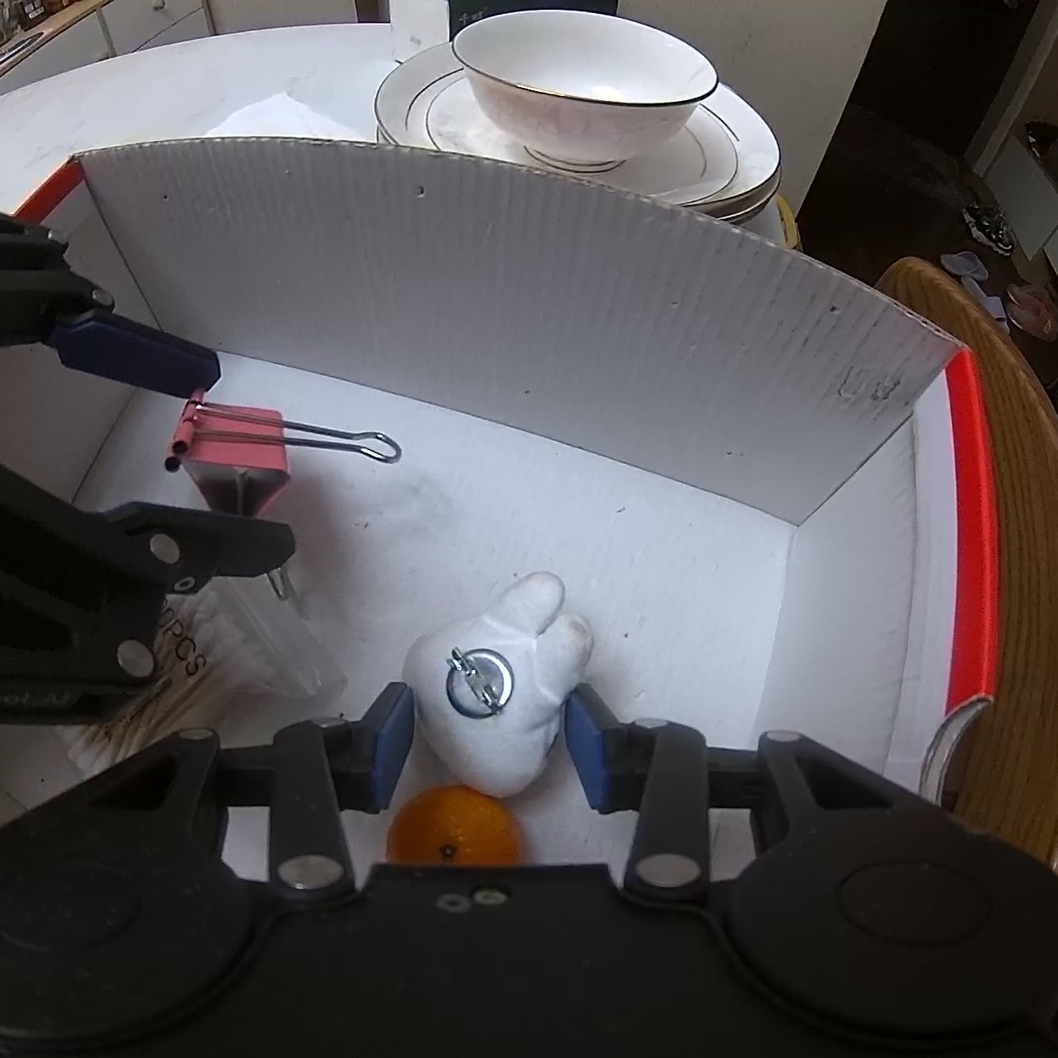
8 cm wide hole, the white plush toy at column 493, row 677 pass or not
yes
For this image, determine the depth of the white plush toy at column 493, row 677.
I'd estimate 136 mm.
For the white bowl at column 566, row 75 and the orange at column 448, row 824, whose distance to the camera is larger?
Looks like the white bowl.
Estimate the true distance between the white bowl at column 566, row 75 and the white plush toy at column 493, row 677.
That's roughly 273 mm.
